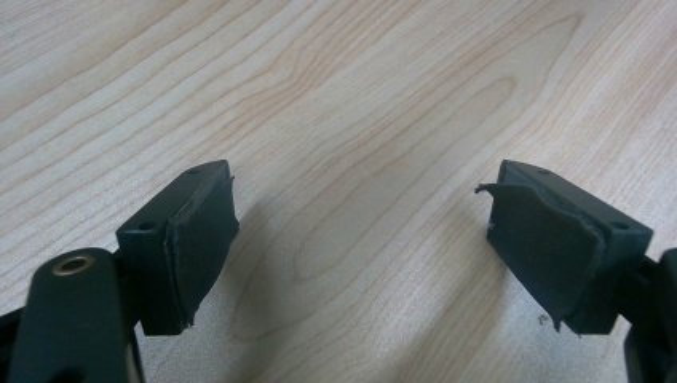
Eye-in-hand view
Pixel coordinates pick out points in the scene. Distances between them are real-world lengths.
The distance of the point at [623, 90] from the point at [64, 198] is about 19.3 centimeters.
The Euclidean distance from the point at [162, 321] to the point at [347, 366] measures 4.6 centimeters.
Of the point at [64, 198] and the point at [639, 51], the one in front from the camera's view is the point at [64, 198].
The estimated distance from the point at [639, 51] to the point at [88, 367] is 18.9 centimeters.
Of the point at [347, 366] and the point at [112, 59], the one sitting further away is the point at [112, 59].
